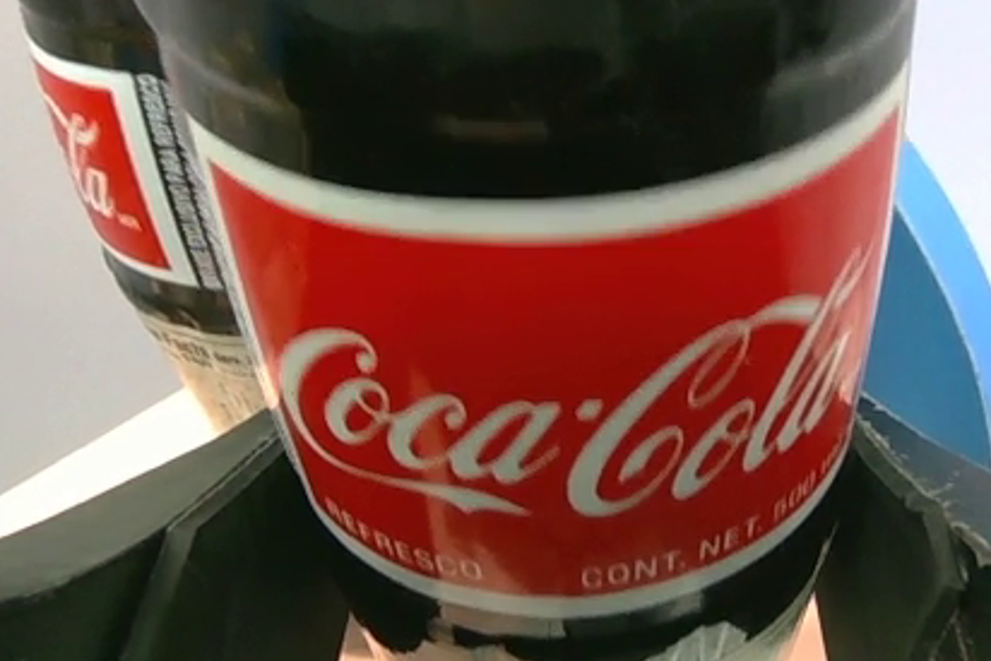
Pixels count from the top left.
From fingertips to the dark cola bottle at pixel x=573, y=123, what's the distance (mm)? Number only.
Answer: 91
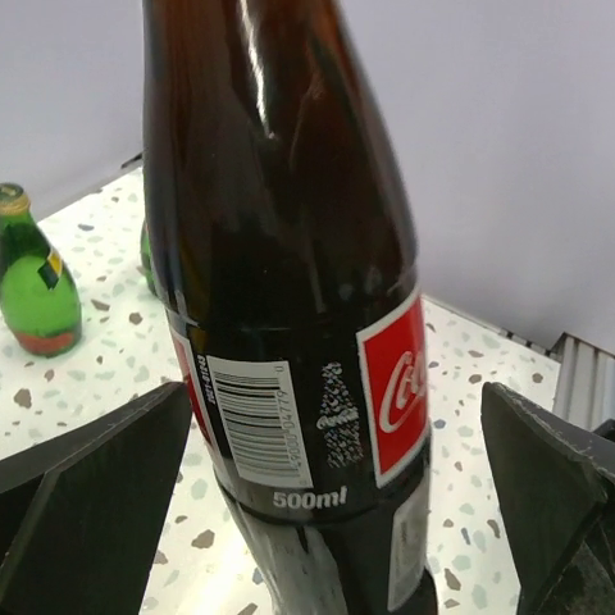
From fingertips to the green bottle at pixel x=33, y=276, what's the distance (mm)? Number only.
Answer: 426
